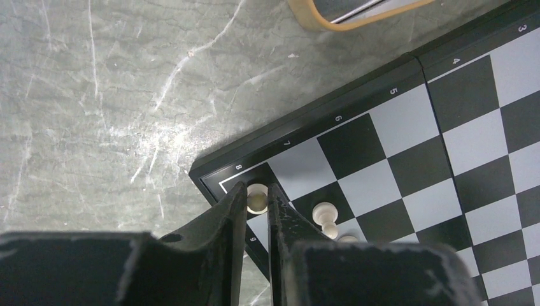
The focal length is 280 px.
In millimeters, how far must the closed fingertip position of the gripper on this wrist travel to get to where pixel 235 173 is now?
21

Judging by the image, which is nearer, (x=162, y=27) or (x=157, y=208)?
(x=162, y=27)

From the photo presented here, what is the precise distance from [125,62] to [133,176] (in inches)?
2.92

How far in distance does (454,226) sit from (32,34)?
0.915 ft

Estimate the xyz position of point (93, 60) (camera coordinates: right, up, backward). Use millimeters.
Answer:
(-99, 53, -152)

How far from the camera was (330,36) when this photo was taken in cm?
14.8

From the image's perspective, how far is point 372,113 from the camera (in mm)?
150

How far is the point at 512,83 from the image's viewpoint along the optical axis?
0.471 feet

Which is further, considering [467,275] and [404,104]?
[404,104]

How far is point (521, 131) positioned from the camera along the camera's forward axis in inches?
6.10

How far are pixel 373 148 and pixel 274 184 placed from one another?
0.205ft

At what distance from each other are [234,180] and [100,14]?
114 mm

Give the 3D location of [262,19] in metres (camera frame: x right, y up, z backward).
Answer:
(-0.004, 0.071, -0.145)

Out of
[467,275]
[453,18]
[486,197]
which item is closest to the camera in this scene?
[467,275]

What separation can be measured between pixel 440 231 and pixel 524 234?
5.8 cm

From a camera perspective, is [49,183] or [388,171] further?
[49,183]

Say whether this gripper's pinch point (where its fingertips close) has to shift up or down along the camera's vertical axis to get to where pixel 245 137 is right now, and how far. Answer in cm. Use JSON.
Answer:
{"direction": "up", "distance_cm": 2.8}

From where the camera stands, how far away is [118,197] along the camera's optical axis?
19.0 centimetres

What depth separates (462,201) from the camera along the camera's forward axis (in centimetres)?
17.4

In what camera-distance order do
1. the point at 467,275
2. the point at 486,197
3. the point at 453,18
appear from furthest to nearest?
the point at 486,197
the point at 453,18
the point at 467,275

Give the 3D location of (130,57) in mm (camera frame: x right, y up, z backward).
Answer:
(-77, 54, -152)

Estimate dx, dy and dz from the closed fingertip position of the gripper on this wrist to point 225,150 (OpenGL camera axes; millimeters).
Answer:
(-20, 20, -17)

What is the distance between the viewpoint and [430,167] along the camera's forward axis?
164mm

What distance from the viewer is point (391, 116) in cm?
15.1

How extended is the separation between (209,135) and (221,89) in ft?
0.098

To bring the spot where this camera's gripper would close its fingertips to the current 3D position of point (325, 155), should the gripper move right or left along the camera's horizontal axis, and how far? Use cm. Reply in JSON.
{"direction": "right", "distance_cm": 3.9}

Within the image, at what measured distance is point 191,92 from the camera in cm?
16.0
